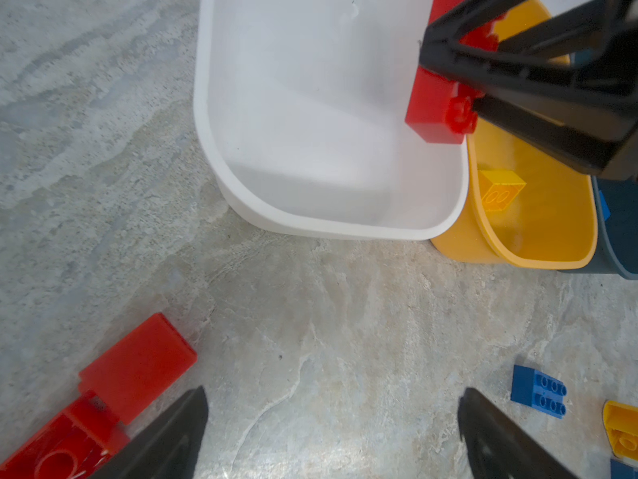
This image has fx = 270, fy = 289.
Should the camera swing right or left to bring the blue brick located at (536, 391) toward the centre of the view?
right
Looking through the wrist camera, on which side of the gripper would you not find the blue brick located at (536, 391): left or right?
left
